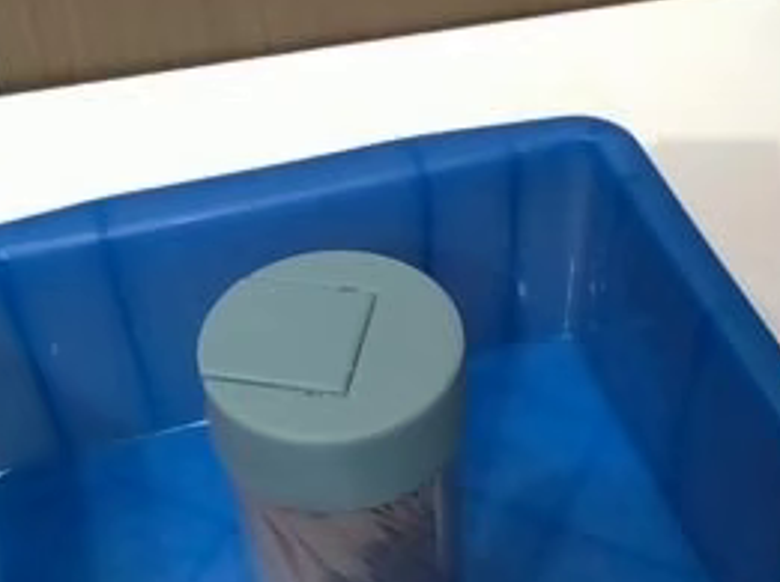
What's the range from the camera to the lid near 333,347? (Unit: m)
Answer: About 0.21 meters from the camera.
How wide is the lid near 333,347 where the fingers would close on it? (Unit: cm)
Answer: I'd say 5 centimeters.
